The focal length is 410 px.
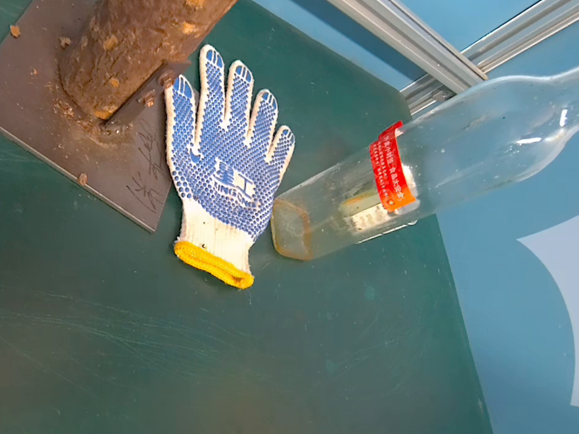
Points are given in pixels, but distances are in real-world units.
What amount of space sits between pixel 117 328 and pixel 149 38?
0.159m

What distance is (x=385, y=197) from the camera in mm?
317

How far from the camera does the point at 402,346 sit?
49.3 centimetres

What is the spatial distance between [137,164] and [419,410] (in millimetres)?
393

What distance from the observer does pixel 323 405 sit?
36.3cm

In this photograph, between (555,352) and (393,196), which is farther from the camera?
(555,352)

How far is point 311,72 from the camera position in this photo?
1.720 feet

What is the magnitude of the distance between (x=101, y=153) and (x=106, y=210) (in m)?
0.038

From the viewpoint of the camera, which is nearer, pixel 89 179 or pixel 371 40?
pixel 89 179

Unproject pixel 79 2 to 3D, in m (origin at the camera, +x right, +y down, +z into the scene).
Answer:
(-0.157, -0.150, 0.290)

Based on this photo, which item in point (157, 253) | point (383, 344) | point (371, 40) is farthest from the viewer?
point (371, 40)

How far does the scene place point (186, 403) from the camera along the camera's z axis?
0.848ft

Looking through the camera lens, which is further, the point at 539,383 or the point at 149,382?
the point at 539,383

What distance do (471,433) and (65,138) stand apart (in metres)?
0.564

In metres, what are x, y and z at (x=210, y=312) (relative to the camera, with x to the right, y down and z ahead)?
(-0.060, 0.068, 0.298)

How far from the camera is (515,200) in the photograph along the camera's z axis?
658 millimetres

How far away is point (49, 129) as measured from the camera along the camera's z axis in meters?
0.239

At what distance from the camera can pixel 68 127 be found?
25.0cm

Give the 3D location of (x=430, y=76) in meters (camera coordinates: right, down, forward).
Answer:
(0.189, -0.184, 0.680)

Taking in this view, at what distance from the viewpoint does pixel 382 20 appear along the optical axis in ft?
1.757

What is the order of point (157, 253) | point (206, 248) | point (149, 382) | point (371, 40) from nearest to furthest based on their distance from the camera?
point (149, 382), point (157, 253), point (206, 248), point (371, 40)

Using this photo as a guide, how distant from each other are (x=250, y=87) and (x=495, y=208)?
0.426 metres

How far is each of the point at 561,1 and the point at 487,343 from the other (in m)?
0.418
